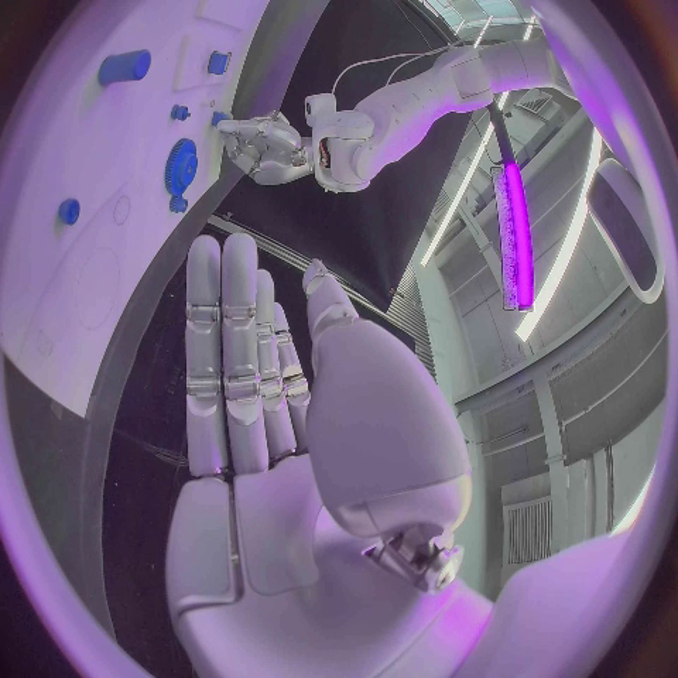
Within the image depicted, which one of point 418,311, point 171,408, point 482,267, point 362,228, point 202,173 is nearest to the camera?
point 202,173

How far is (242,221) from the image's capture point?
92.1 centimetres

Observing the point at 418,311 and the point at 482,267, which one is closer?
the point at 418,311

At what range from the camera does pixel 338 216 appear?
1087 mm

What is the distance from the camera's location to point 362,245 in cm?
121.5

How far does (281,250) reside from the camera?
1037 millimetres

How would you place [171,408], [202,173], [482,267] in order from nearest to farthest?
[202,173]
[171,408]
[482,267]

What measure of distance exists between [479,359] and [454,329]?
520 millimetres

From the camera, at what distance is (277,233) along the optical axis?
1030 millimetres

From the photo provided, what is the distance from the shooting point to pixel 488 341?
205.3 cm

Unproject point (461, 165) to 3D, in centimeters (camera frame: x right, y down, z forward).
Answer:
(242.4, -261.0, 254.0)

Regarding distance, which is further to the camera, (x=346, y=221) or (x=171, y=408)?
(x=346, y=221)

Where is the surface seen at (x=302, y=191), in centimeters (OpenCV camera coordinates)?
(-17.1, -67.8, 96.5)

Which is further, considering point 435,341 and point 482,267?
point 482,267

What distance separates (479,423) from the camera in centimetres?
167.4

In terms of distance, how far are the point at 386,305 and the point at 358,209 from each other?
609 millimetres

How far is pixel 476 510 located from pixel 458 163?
4346 millimetres

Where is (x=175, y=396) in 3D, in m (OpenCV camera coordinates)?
(-0.615, 0.181, 0.584)

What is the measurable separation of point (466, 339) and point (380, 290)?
1.793m

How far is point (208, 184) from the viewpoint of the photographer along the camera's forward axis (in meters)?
0.273

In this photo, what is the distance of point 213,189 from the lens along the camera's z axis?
310 millimetres

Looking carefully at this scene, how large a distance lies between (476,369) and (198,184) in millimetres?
2882

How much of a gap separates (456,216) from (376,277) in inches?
95.84
